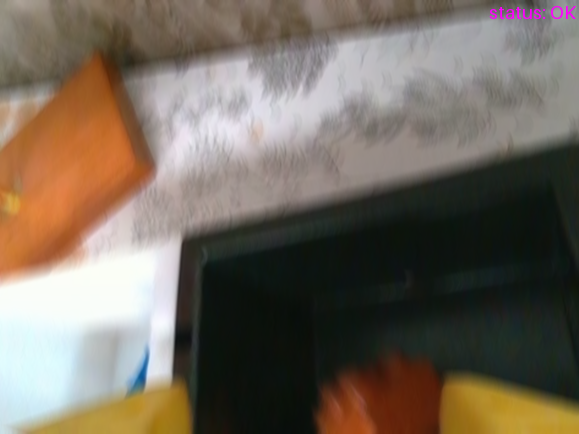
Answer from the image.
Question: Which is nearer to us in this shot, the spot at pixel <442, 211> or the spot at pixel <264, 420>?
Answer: The spot at pixel <442, 211>.

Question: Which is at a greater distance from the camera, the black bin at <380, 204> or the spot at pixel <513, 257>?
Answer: The spot at pixel <513, 257>.

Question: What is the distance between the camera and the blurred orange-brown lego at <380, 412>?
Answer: 13.6 cm.

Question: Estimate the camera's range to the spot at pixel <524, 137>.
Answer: 19.3 cm.

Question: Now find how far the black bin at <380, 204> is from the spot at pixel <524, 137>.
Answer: 10.2 cm.

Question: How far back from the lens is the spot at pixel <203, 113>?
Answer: 29.7 cm.

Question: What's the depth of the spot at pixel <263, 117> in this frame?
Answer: 27.0 cm.

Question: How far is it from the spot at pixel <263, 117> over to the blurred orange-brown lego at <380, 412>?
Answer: 18.0 cm.

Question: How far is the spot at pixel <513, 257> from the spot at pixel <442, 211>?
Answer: 5.4 cm.

